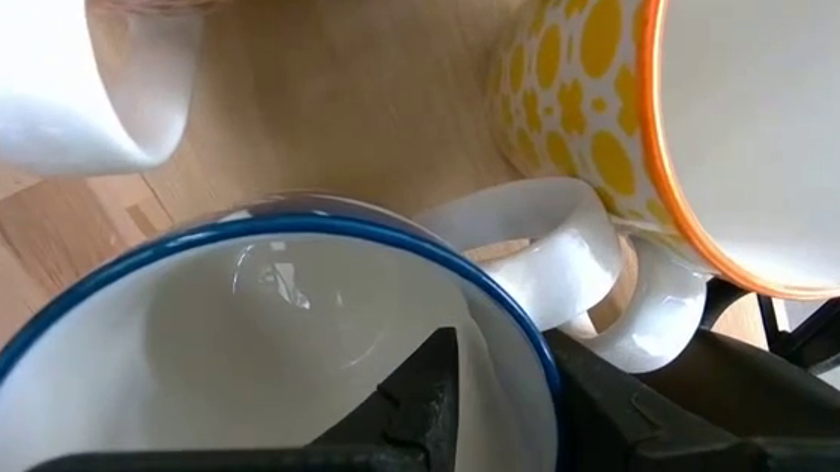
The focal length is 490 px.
If depth keying removed only the more distant of the mug at pixel 785,218 and the white handle at pixel 63,128, would the white handle at pixel 63,128 disappear from the picture?
no
Where should a robot be, left or right of the white handle at pixel 63,128, to push it away from the side edge of the picture it's nearest?
left
If the white handle at pixel 63,128 and the mug at pixel 785,218 swapped places, would the white handle at pixel 63,128 end up closer to the camera than it is now?
no
Sweeping the gripper from the image's right edge toward its left edge, which object does it meet first, the white handle at pixel 63,128 or the mug at pixel 785,218?
the mug
If the camera rolled a half turn around its lens axis, which side of the image would the mug at pixel 785,218 be on, left or right?
left
